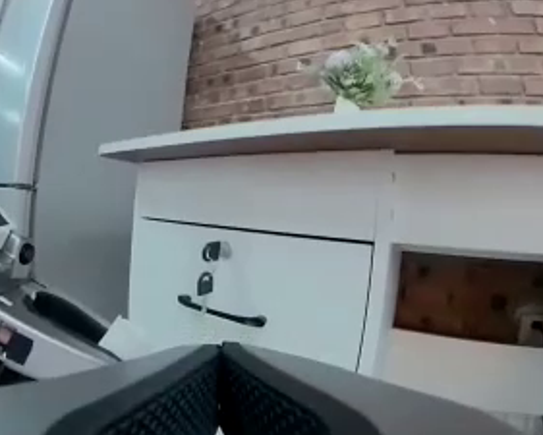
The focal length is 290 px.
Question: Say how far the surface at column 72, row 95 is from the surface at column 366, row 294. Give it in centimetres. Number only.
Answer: 73.8

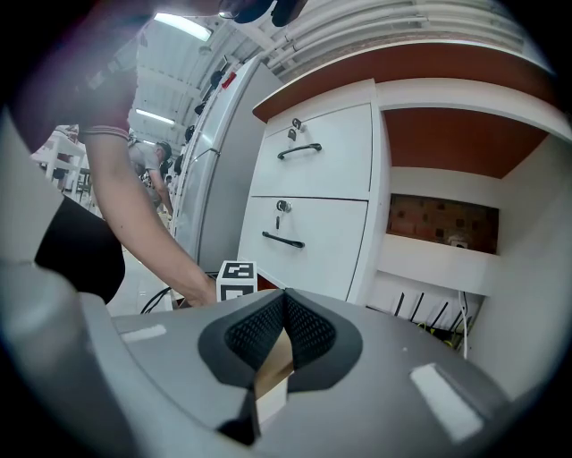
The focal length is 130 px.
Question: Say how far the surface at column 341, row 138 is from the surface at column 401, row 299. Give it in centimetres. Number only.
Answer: 62.0

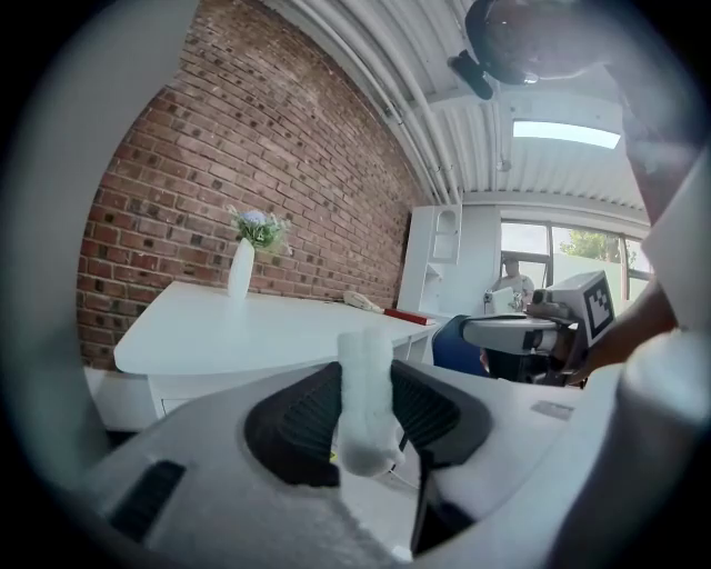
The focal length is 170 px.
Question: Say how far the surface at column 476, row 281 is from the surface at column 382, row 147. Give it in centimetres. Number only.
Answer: 225.7

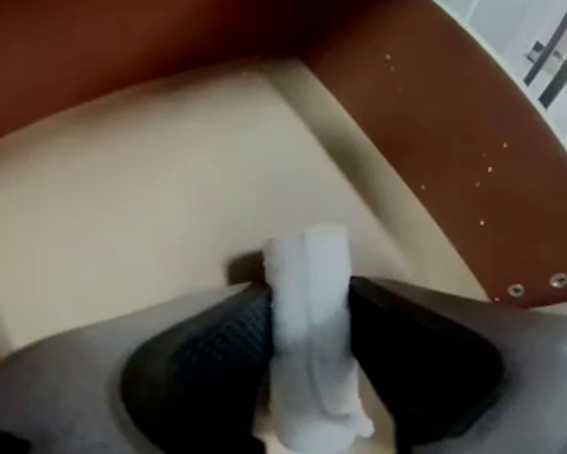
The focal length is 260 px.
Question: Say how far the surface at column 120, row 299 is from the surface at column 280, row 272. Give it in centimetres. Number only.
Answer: 7.0

